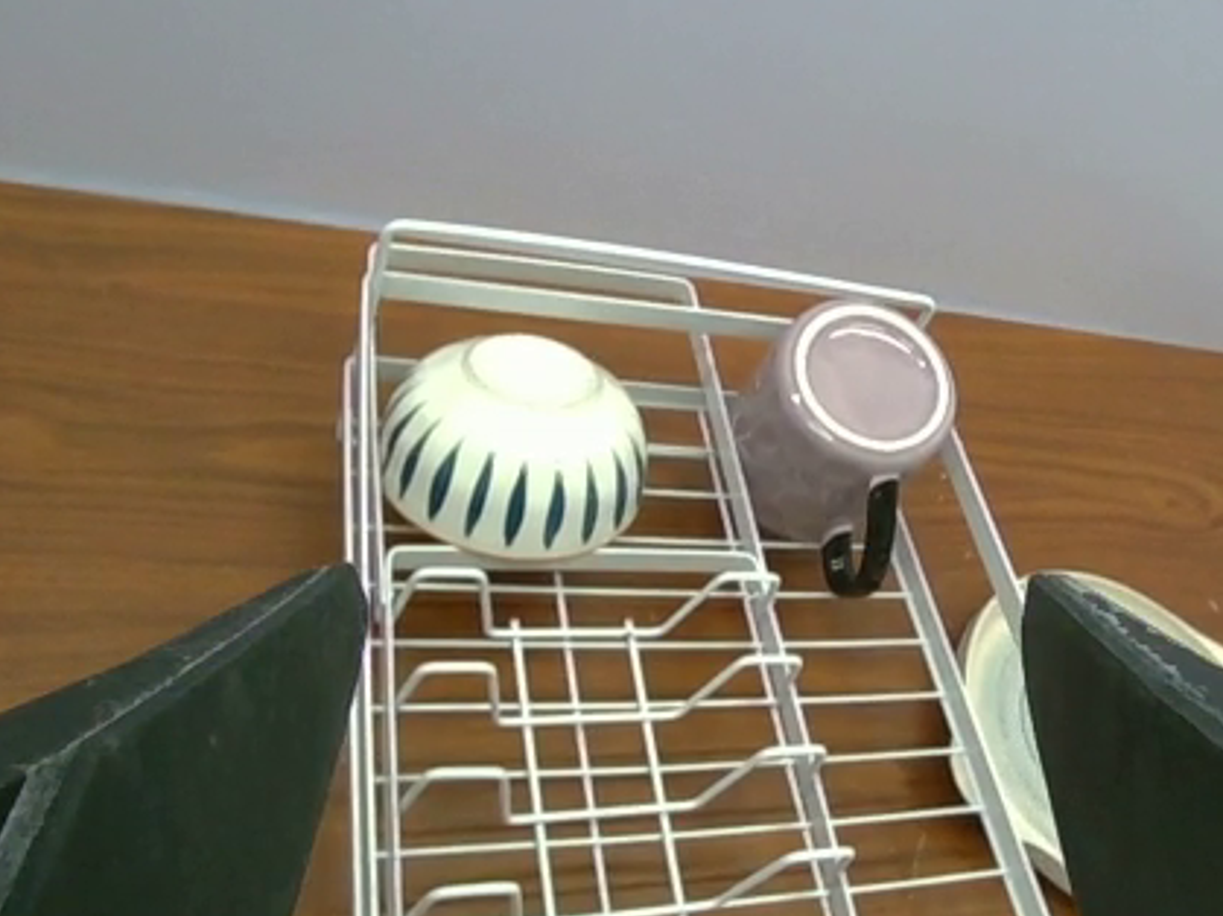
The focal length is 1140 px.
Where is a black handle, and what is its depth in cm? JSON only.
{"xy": [853, 581], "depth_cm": 50.0}
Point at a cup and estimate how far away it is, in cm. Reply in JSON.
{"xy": [845, 412], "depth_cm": 47.6}
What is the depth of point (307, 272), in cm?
58.9
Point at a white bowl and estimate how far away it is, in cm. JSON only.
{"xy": [515, 447], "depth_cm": 43.0}
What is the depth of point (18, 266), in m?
0.525
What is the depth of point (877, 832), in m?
0.501
